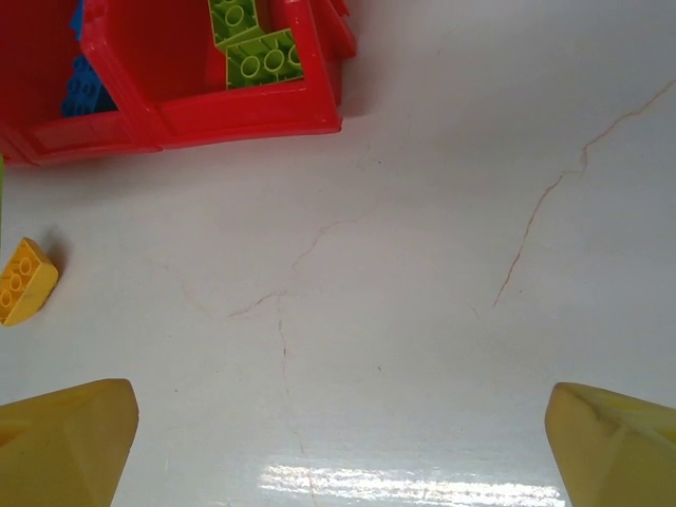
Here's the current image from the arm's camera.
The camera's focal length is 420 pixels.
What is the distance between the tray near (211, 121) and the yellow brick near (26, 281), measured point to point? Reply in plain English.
That's roughly 0.206 m.

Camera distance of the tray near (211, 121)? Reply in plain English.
That's 0.234 m.

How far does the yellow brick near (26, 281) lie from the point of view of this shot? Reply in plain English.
0.312 m from the camera.

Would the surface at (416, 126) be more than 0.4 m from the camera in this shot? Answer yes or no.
no

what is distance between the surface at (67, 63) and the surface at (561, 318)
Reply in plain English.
They're about 0.375 m apart.

